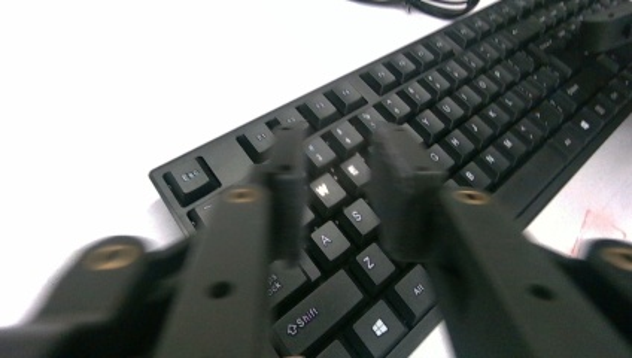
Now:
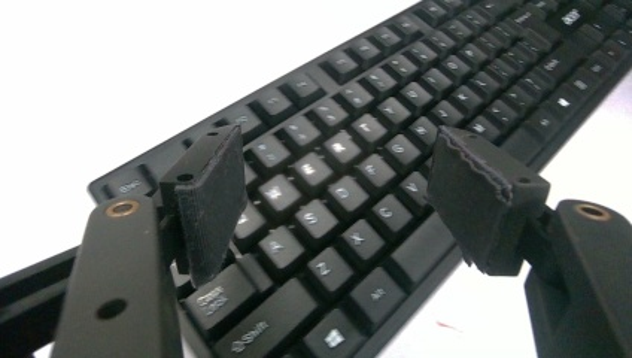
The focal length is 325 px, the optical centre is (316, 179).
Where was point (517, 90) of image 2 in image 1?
[542, 110]
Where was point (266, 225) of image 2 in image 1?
[315, 220]
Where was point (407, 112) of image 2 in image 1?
[442, 124]
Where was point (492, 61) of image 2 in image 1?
[518, 83]
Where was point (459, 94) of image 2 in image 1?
[489, 111]
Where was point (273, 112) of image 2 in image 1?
[320, 116]
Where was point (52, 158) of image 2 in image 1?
[109, 146]
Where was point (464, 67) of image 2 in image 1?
[492, 87]
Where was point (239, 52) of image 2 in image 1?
[281, 59]
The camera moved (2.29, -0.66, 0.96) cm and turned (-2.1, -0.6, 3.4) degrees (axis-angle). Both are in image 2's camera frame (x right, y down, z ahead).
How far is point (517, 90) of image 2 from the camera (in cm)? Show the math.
In image 1: (542, 110)
Lens distortion: small
Corrected for the turn = (542, 110) rotated by (2.1, 0.6, -3.4) degrees = (544, 83)
Disparity in x = 544 - 517 = 27 px
Pixels from centre = 544 - 316 = 228 px
Depth = (focal length × move right - pixels from centre × move ahead) / disparity = (325 × 2.29 - 228 × 0.96) / 27 = (744.25 - 218.88) / 27 = 525.37 / 27 = 19.5 cm
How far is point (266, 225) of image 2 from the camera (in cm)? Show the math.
In image 1: (315, 220)
Lens distortion: small
Corrected for the turn = (315, 220) rotated by (2.1, 0.6, -3.4) degrees = (320, 208)
Disparity in x = 320 - 266 = 54 px
Pixels from centre = 320 - 316 = 4 px
Depth = (focal length × move right - pixels from centre × move ahead) / disparity = (325 × 2.29 - 4 × 0.96) / 54 = (744.25 - 3.84) / 54 = 740.41 / 54 = 13.7 cm
